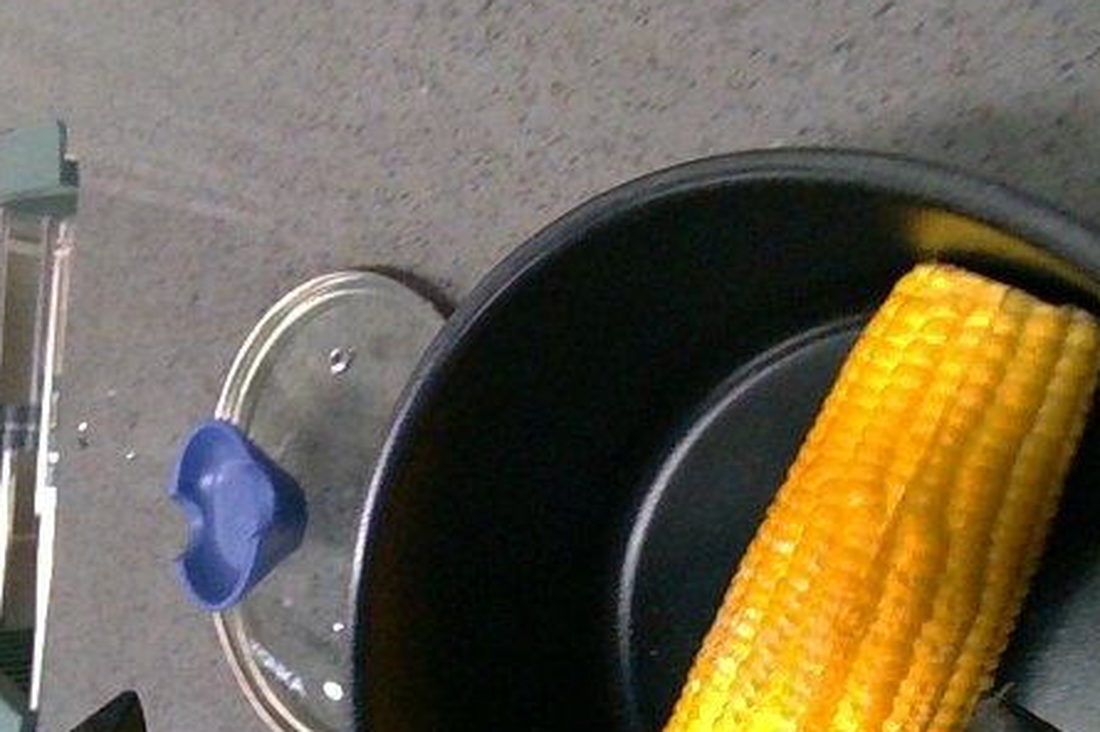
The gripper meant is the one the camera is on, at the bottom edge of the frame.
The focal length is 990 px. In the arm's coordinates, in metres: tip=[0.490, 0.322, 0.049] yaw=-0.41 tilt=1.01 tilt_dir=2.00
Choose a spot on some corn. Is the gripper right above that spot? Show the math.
Corn: pixel (849, 636)
Going straight down, the gripper lands at: (955, 667)
Gap right in the picture ≈ -0.014 m
Gap up in the picture ≈ 0.005 m
Picture right, in the arm's axes = (cos(yaw), sin(yaw)) = (cos(-0.41), sin(-0.41)) = (0.917, -0.399)
Picture up, in the arm's axes = (-sin(yaw), cos(yaw)) = (0.399, 0.917)
Move = gap right × picture right + gap up × picture up = -0.014 × (0.917, -0.399) + 0.005 × (0.399, 0.917) = (-0.011, 0.010) m
Target = tip + move = (0.490, 0.322) + (-0.011, 0.010) = (0.479, 0.332) m
Length of the move = √((-0.011)² + 0.010²) = 0.015 m
Lined up (within 0.02 m)? 0.015 < 0.02, so yes
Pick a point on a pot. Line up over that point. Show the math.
Pot: pixel (453, 636)
Going straight down, the gripper lands at: (955, 667)
Gap right in the picture ≈ -0.105 m
Gap up in the picture ≈ 0.000 m
Picture right, in the arm's axes = (cos(yaw), sin(yaw)) = (cos(-0.41), sin(-0.41)) = (0.917, -0.399)
Picture up, in the arm's axes = (-sin(yaw), cos(yaw)) = (0.399, 0.917)
Move = gap right × picture right + gap up × picture up = -0.105 × (0.917, -0.399) + 0.000 × (0.399, 0.917) = (-0.096, 0.042) m
Target = tip + move = (0.490, 0.322) + (-0.096, 0.042) = (0.394, 0.364) m
Length of the move = √((-0.096)² + 0.042²) = 0.105 m
Lined up to begin with (within 0.02 m)? 0.105 ≥ 0.02, so no
